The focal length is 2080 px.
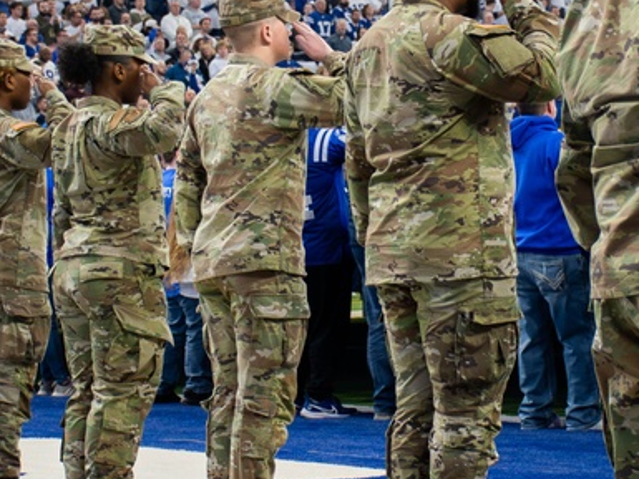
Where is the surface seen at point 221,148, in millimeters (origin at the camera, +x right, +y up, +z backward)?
(-335, 312, -7096)

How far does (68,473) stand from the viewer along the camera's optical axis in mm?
7767

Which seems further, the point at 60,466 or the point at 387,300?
the point at 60,466

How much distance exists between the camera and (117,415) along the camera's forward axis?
7438 millimetres

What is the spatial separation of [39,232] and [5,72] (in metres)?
0.65

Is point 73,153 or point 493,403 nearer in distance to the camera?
point 493,403

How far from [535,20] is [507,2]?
105 millimetres

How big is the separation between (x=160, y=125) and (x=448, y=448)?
1.73 meters

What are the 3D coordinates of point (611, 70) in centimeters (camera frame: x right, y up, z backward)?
(60, 35, -424)

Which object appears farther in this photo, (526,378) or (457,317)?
(526,378)

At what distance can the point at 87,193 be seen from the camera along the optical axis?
297 inches

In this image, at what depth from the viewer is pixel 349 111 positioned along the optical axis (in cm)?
660

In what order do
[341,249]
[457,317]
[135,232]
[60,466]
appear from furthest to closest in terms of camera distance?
[341,249], [60,466], [135,232], [457,317]

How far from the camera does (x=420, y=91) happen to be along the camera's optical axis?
244 inches

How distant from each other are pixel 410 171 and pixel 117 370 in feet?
5.51

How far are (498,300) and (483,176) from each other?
381 mm

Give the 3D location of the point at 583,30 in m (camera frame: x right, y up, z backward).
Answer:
(0.56, 0.44, -4.38)

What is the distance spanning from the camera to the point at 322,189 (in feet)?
40.8

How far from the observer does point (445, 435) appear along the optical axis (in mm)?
6168

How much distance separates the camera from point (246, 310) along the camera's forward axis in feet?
22.8

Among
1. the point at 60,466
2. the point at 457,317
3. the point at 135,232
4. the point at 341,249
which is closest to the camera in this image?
the point at 457,317

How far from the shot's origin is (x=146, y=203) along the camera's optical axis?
24.9 feet

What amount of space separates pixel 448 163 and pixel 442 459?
889 millimetres
